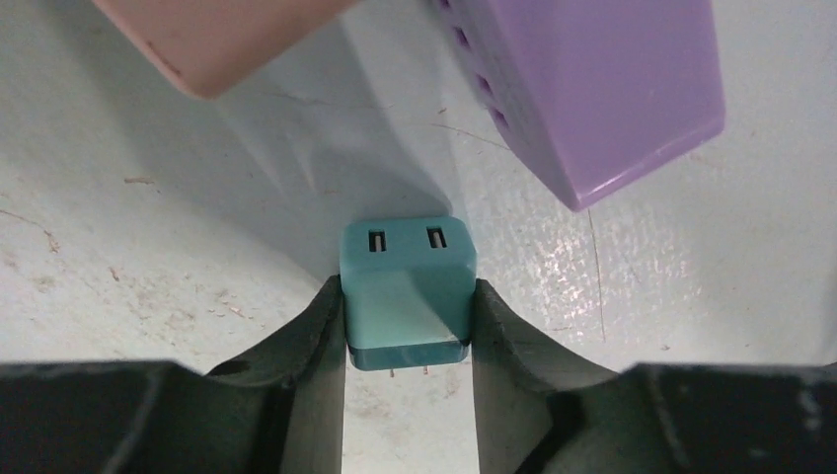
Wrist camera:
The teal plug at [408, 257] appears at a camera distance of 12 cm.
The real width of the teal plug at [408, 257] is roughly 4 cm.
